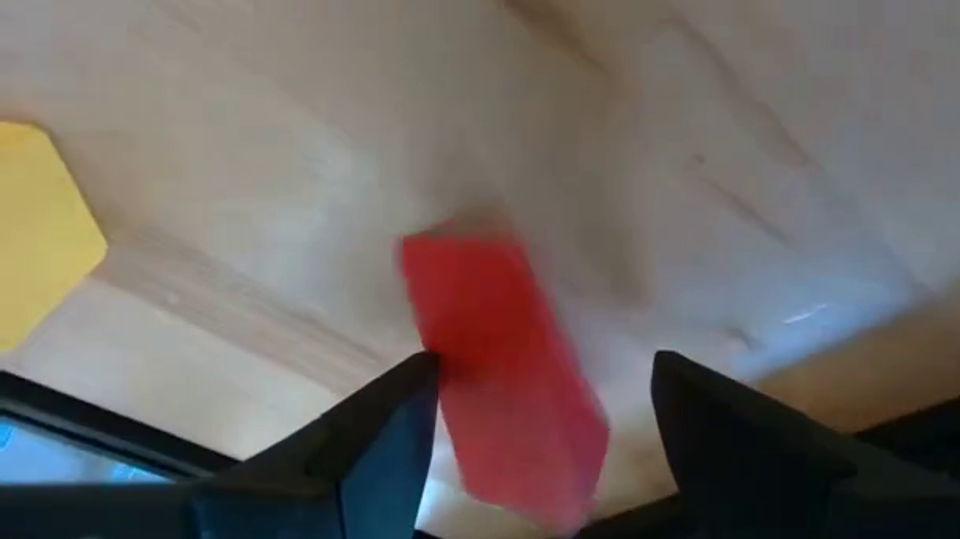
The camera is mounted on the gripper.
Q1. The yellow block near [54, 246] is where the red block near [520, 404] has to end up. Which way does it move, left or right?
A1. left

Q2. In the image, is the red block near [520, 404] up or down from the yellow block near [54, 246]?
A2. down

